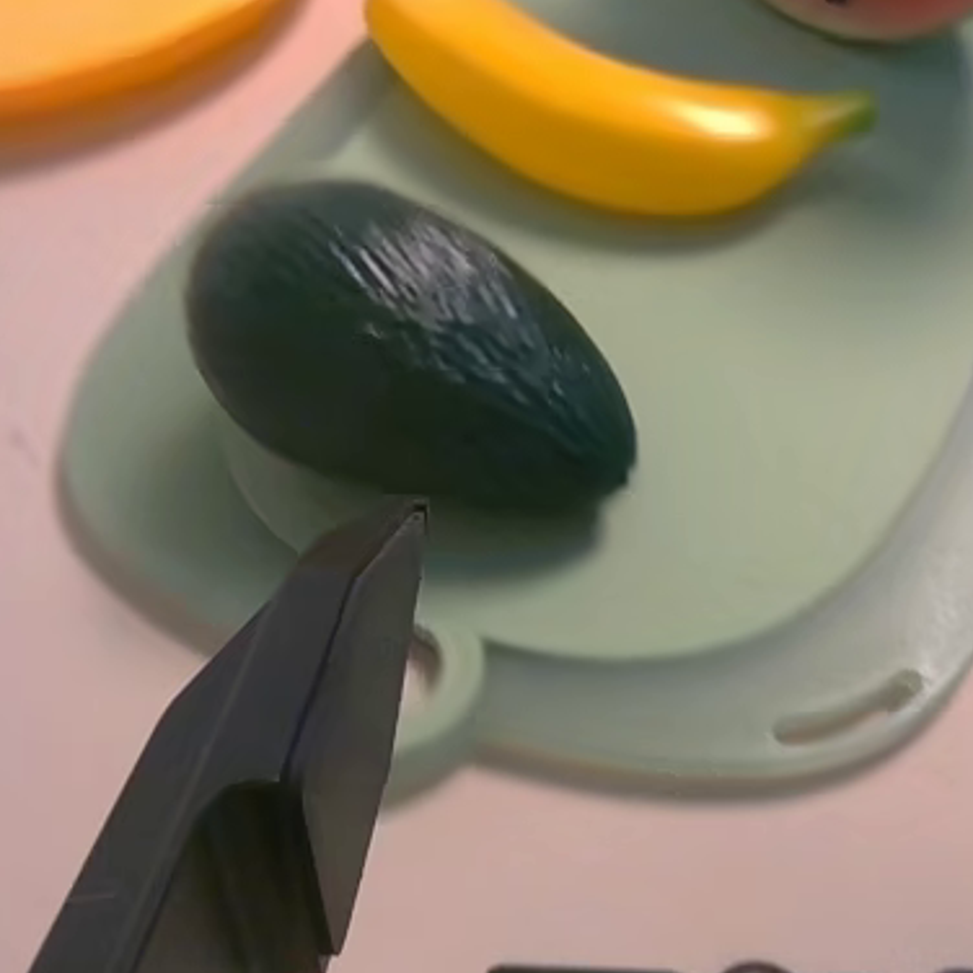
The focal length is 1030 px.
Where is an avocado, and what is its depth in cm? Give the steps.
Pixel: (415, 350)
Edges: (194, 251), (629, 469)
Span in pixels = sqrt((629 - 194)^2 + (469 - 251)^2) = 487 px
Actual span: about 9.1 cm
Distance from the camera = focal length * actual span / span in pixels = 1030 * 9.1 / 487 = 19.2 cm
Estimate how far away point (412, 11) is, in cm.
27.3
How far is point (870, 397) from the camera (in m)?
0.23
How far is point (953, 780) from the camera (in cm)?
18.7
